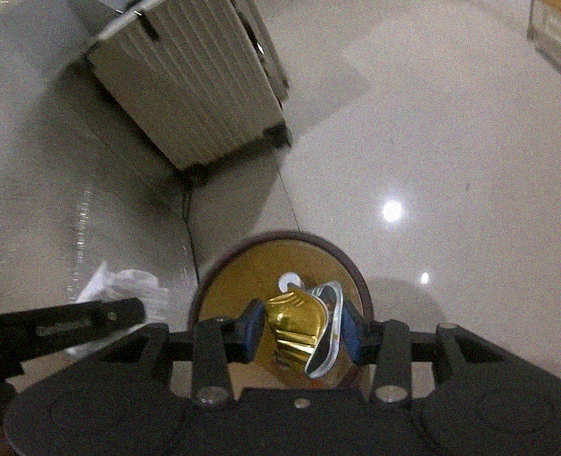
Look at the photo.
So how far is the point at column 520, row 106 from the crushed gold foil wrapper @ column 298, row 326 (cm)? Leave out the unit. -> 95.1
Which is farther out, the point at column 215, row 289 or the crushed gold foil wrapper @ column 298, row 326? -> point at column 215, row 289
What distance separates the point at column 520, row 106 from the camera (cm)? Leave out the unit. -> 64.0
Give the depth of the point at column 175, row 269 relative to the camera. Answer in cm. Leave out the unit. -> 64.1
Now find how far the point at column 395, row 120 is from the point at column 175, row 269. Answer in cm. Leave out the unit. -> 68.3
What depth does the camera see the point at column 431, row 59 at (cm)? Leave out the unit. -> 84.8
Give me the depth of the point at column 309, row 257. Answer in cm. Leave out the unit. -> 41.4
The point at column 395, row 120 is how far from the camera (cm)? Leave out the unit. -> 76.7
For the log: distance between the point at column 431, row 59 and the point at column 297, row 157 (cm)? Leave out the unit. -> 61.6
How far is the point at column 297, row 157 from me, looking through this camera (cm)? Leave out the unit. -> 82.2
